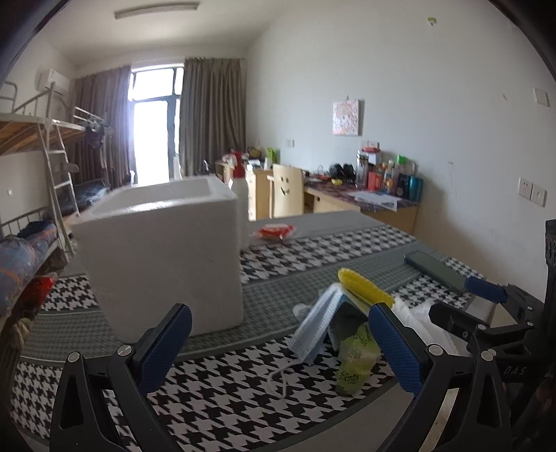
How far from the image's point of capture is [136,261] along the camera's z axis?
16.6cm

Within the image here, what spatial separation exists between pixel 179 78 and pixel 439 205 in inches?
164.70

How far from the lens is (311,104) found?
70.03 inches

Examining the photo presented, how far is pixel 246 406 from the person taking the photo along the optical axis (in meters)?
0.155

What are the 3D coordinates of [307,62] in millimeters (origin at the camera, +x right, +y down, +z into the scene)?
(286, -1871, 1625)

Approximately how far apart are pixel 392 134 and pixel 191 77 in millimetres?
3450

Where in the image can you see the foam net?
[364, 286]

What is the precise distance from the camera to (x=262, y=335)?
0.243 metres

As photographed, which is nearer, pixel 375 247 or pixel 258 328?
pixel 258 328

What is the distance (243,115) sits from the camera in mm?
3353

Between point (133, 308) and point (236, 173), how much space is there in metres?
0.306

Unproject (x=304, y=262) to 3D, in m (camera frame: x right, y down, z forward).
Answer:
(0.047, 0.039, 0.408)

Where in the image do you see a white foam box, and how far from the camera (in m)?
(163,257), 0.177 m

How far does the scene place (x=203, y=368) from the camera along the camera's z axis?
0.624ft

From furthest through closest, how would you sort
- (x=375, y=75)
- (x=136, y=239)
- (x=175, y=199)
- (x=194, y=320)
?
1. (x=375, y=75)
2. (x=175, y=199)
3. (x=194, y=320)
4. (x=136, y=239)

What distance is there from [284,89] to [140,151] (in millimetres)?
2612

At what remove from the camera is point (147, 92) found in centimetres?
251.1

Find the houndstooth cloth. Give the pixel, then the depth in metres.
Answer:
(222, 393), 0.166 metres

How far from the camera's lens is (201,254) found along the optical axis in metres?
0.194

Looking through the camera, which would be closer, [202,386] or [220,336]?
[202,386]
